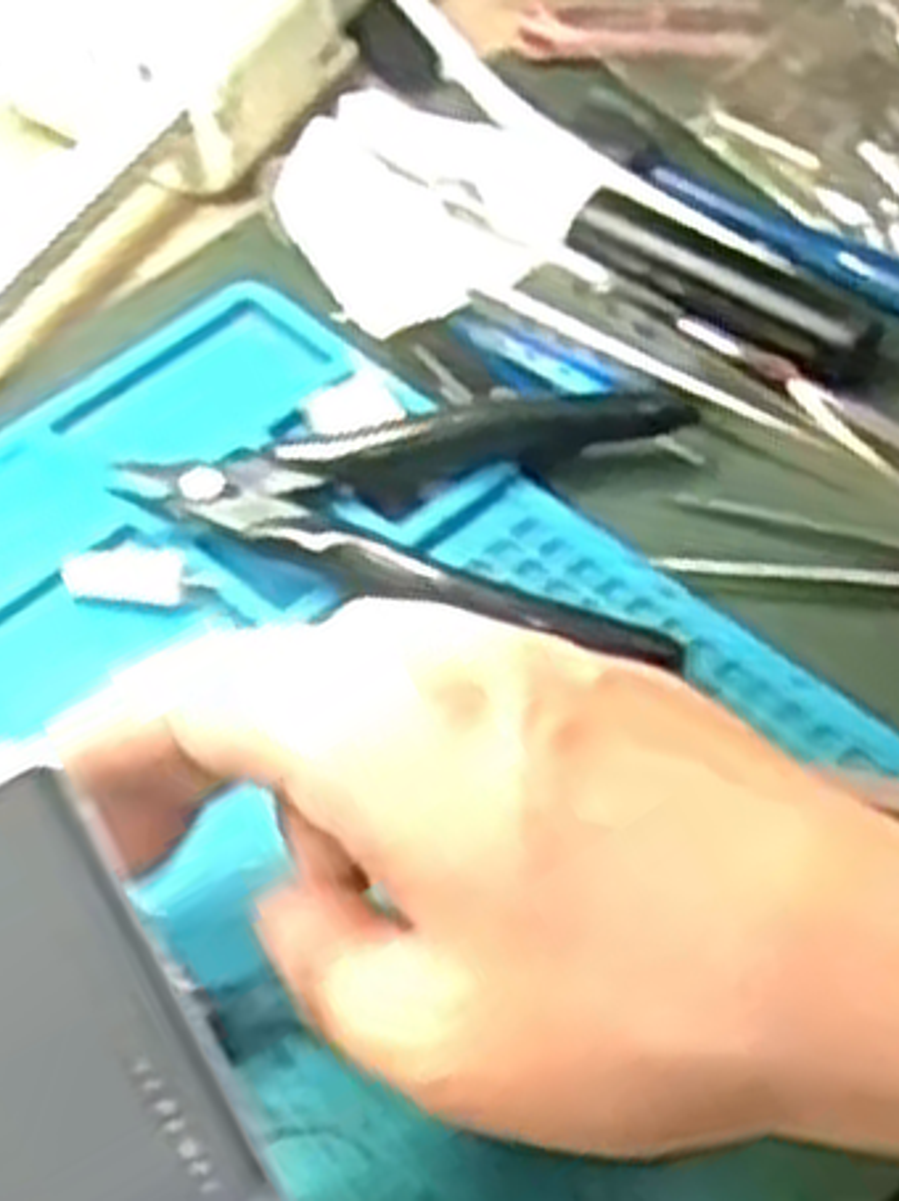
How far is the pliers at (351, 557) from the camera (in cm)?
45.1
